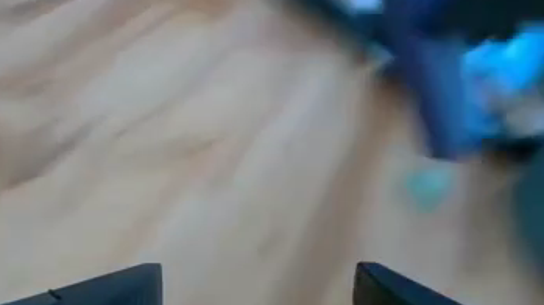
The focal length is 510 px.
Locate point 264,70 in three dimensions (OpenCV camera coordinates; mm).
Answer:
(-10, -80, 510)

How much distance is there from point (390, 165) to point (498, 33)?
1.048ft

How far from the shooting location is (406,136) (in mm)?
565

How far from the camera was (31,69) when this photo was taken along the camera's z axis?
0.36 metres

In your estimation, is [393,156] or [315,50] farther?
[315,50]

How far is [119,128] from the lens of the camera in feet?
1.21

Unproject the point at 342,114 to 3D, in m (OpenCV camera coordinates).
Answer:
(0.069, -0.038, 0.530)

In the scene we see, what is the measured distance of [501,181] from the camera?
604 millimetres

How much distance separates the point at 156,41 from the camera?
17.92 inches

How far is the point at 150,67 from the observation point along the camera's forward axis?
0.43 meters

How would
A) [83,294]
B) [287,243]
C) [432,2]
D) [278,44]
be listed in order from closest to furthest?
[83,294]
[432,2]
[287,243]
[278,44]

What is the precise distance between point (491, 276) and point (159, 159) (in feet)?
1.07

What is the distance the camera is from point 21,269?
0.27m

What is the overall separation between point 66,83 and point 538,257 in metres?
0.46

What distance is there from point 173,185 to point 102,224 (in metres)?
0.07

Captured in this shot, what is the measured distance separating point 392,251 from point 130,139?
23.6 cm

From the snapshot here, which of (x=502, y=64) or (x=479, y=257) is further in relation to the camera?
(x=502, y=64)

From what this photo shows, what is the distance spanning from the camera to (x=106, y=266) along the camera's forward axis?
293 mm

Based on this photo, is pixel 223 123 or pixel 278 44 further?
pixel 278 44

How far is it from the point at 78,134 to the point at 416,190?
32.2cm

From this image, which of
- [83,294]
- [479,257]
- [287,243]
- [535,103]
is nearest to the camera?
[83,294]

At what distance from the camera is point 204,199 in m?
0.37

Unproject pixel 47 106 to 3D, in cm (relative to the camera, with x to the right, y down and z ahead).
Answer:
(-16.0, -3.3, 34.7)
